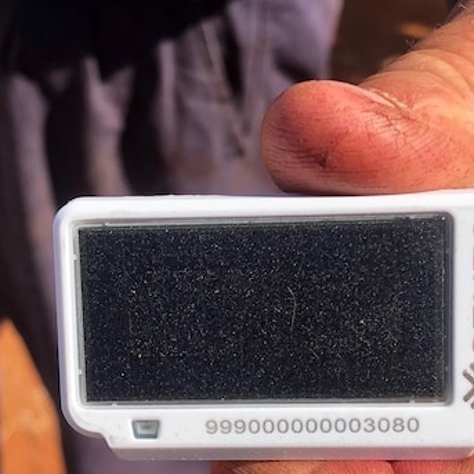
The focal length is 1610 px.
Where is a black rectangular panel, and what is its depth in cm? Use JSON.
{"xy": [266, 310], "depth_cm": 26.5}
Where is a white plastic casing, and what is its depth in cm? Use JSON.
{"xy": [329, 422], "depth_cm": 26.6}
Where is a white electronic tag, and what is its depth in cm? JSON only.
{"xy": [296, 322], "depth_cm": 26.6}
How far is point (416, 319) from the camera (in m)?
0.265
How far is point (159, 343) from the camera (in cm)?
26.8
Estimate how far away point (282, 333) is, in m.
0.267
